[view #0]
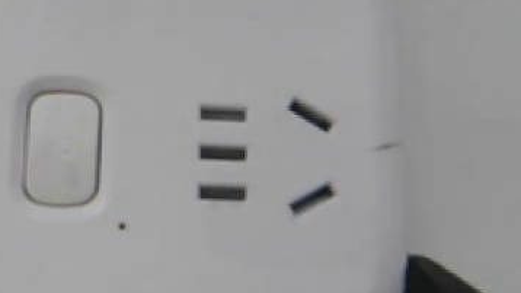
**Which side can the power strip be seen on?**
left

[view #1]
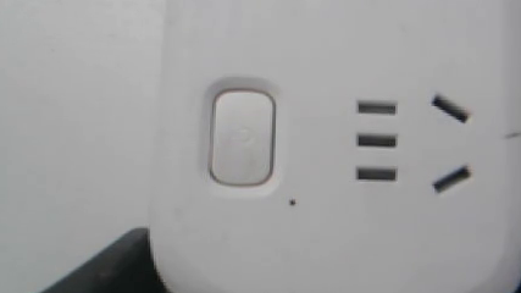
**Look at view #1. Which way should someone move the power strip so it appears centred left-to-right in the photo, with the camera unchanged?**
left

